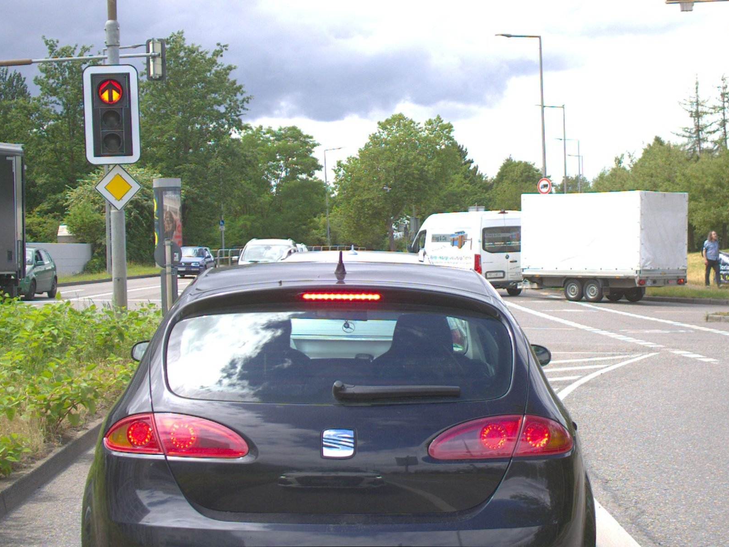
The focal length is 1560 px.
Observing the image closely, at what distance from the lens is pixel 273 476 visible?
483 centimetres

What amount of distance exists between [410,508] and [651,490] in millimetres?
5481

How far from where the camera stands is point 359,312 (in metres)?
5.22

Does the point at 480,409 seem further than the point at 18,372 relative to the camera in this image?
No

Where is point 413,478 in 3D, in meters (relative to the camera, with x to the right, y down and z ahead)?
(0.15, 0.63, 4.80)

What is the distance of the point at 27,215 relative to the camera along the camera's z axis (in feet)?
97.4

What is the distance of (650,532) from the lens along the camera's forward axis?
843cm

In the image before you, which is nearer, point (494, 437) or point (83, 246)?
point (494, 437)

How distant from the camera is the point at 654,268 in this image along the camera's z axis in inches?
1640

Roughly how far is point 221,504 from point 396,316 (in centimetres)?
81

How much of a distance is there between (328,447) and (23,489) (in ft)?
15.2

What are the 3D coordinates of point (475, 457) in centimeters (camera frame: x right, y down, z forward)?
(35, 57, 490)

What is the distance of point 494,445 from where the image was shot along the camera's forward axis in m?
4.75

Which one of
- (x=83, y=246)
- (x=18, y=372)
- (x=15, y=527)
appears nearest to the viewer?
(x=15, y=527)

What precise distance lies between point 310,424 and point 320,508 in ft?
0.98

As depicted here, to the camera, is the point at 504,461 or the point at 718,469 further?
the point at 718,469

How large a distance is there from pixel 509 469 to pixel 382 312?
27.8 inches

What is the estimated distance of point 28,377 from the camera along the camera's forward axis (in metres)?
13.2

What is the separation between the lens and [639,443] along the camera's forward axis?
1233 cm

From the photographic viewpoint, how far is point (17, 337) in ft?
49.7

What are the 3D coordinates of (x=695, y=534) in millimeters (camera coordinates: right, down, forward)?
(1791, 1402, 8455)

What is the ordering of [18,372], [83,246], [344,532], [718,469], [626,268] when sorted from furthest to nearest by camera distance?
[83,246]
[626,268]
[18,372]
[718,469]
[344,532]

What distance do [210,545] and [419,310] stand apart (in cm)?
99
